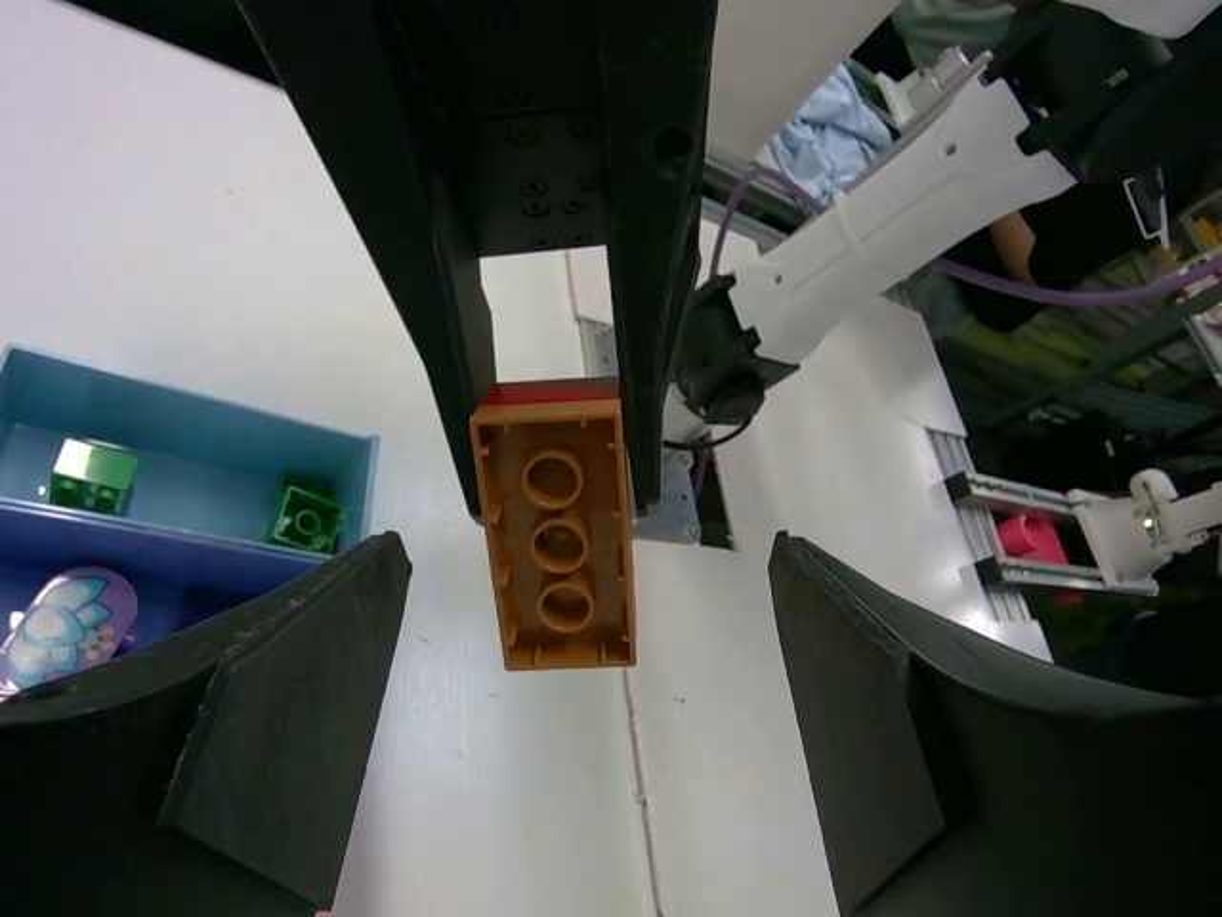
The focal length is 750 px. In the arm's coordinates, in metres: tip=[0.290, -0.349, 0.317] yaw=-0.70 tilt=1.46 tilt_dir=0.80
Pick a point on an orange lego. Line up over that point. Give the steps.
Orange lego: pixel (548, 438)
Going straight down, the gripper lands at: (513, 608)
Offset right in the image: about -0.008 m, after correcting for the viewing angle (in raw pixels, the point is right of the landing spot)
Offset up in the image: about 0.026 m
Image right, in the arm's axes = (cos(yaw), sin(yaw)) = (cos(-0.70), sin(-0.70)) = (0.765, -0.644)
Image up, in the arm's axes = (-sin(yaw), cos(yaw)) = (0.644, 0.765)
Move = offset right * image right + offset up * image up = -0.008 * (0.765, -0.644) + 0.026 * (0.644, 0.765) = (0.011, 0.025) m
New position = tip + move = (0.290, -0.349) + (0.011, 0.025) = (0.301, -0.324) m
Distance to move = sqrt(0.011^2 + 0.025^2) = 0.027 m
Lined up before the move (within 0.02 m)? 0.027 >= 0.02, so no
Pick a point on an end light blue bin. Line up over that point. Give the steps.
End light blue bin: pixel (188, 539)
Going straight down, the gripper lands at: (513, 608)
Offset right in the image: about -0.074 m
Offset up in the image: about 0.087 m
Image right, in the arm's axes = (cos(yaw), sin(yaw)) = (cos(-0.70), sin(-0.70)) = (0.765, -0.644)
Image up, in the arm's axes = (-sin(yaw), cos(yaw)) = (0.644, 0.765)
Move = offset right * image right + offset up * image up = -0.074 * (0.765, -0.644) + 0.087 * (0.644, 0.765) = (-0.001, 0.114) m
New position = tip + move = (0.290, -0.349) + (-0.001, 0.114) = (0.289, -0.235) m
Distance to move = sqrt((-0.001)^2 + 0.114^2) = 0.114 m
Lined up before the move (within 0.02 m)? 0.114 >= 0.02, so no
